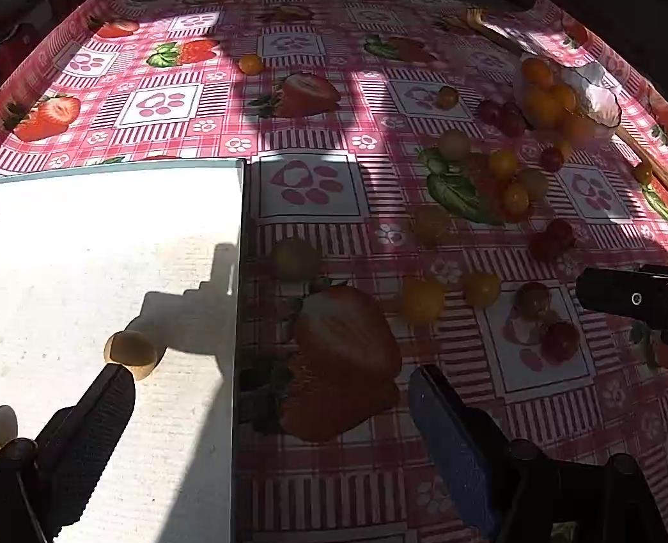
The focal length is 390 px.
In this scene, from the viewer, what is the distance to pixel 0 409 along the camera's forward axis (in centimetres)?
14.2

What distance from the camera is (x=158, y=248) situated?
0.214 meters

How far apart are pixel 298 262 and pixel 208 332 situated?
0.057 m

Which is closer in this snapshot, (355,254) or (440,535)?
(440,535)

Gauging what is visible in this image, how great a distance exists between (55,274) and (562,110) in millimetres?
418

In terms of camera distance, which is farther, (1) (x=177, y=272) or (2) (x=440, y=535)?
(1) (x=177, y=272)

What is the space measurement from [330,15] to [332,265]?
16.99 inches

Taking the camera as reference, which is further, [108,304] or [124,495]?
[108,304]

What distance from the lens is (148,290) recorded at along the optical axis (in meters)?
0.197

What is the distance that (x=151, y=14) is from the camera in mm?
468

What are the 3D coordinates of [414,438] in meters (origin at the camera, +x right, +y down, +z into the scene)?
(0.040, 0.077, 0.170)

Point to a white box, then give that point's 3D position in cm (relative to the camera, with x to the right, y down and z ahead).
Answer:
(62, 272), at (-16.1, 0.1, 19.6)

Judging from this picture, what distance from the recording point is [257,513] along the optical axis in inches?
5.66

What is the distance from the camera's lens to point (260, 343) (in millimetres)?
191

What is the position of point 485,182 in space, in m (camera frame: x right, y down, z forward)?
(0.116, -0.065, 0.278)

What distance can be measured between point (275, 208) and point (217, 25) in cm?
36.2

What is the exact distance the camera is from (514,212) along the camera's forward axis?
25.5cm

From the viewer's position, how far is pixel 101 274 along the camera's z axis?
19.9 centimetres
